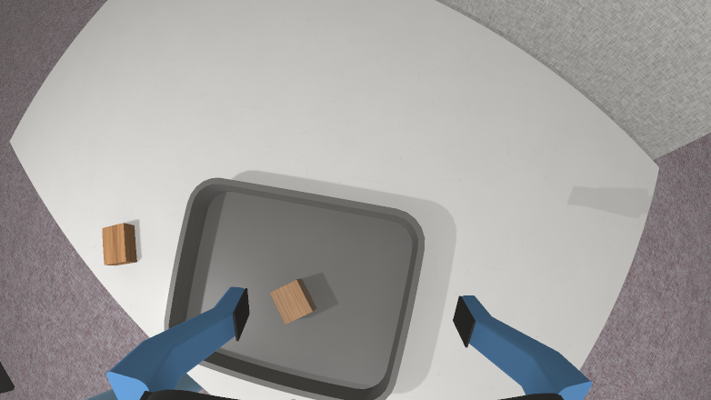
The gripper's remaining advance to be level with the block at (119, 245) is 23.0 centimeters.
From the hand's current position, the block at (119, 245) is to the left.
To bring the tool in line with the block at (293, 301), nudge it left.
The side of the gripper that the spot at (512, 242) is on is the right.
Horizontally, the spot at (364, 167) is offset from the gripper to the right.
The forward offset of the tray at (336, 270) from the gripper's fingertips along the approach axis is 22.1 centimeters.
